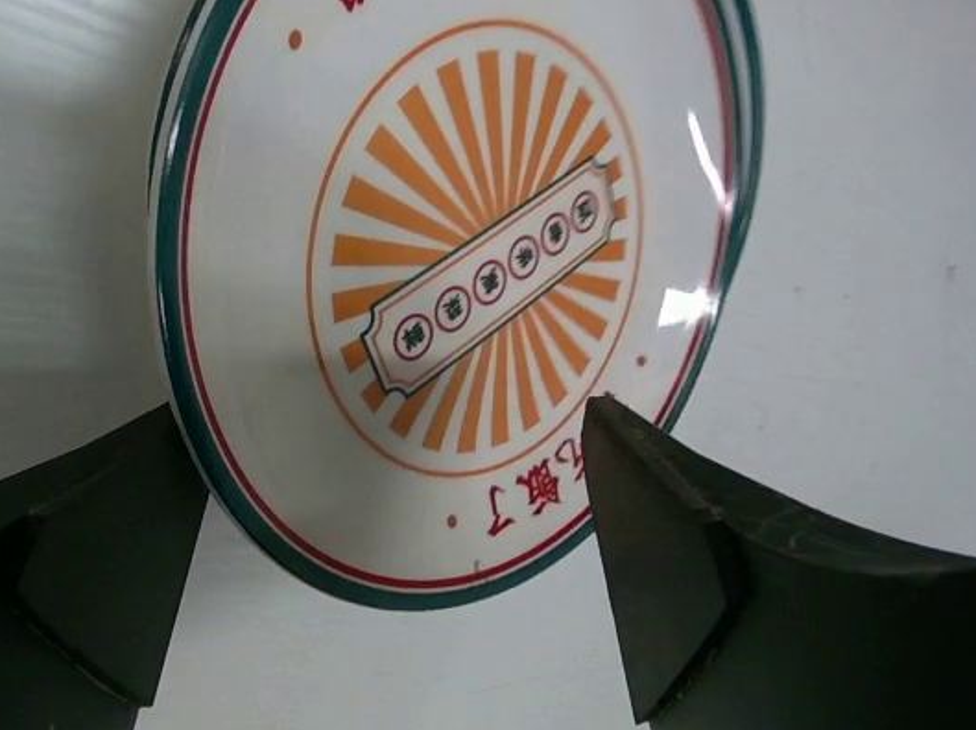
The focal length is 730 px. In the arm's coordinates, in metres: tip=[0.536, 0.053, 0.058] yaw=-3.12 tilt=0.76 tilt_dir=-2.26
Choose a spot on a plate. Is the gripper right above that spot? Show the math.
Plate: pixel (460, 129)
Where the gripper would land: (345, 372)
Gap right in the picture: about 0.033 m
Gap up in the picture: about 0.053 m
Picture right, in the arm's axes = (cos(yaw), sin(yaw)) = (cos(-3.12), sin(-3.12)) = (-1.000, -0.022)
Picture up, in the arm's axes = (-sin(yaw), cos(yaw)) = (0.022, -1.000)
Move = gap right * picture right + gap up * picture up = 0.033 * (-1.000, -0.022) + 0.053 * (0.022, -1.000) = (-0.032, -0.054) m
New position = tip + move = (0.536, 0.053) + (-0.032, -0.054) = (0.504, -0.001) m
Distance to move = sqrt((-0.032)^2 + (-0.054)^2) = 0.063 m
Lined up (within 0.02 m)? 0.063 >= 0.02, so no
